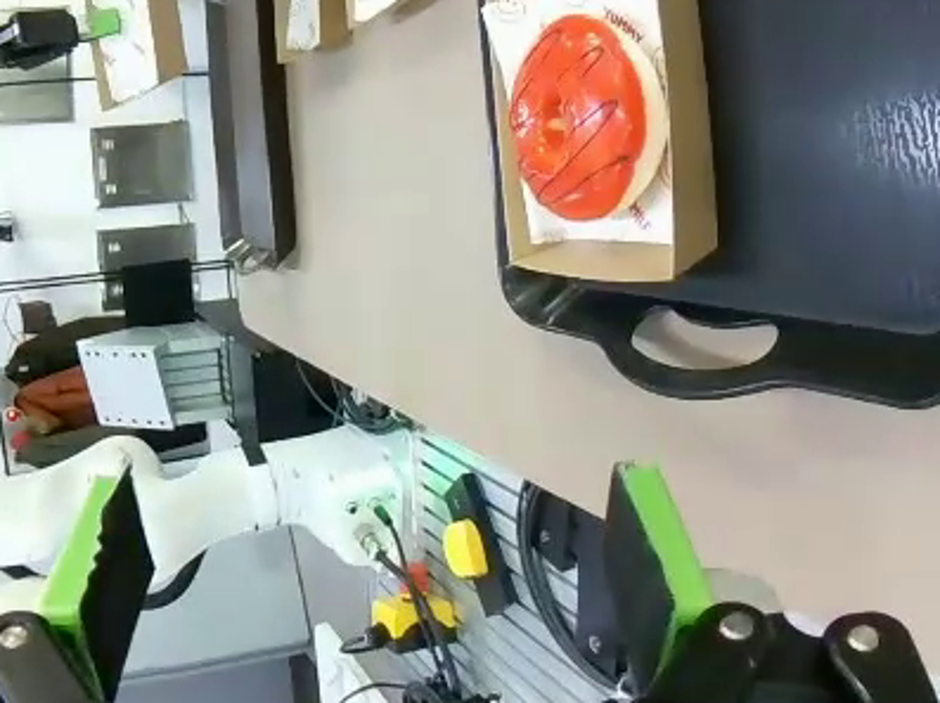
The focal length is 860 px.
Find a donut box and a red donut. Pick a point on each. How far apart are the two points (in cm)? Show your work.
Donut box: pixel (593, 29), depth ≈ 36.3 cm
Red donut: pixel (586, 119), depth ≈ 36.7 cm
Difference in the image plane ≈ 4.0 cm
Depth difference = 36.7 − 36.3 = 0.4 cm
Total distance = √(difference in the image plane² + depth difference²) = √(4.0² + 0.4²) = 4.0 cm
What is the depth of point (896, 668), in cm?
7.6
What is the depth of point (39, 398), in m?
3.885
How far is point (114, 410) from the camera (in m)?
2.232
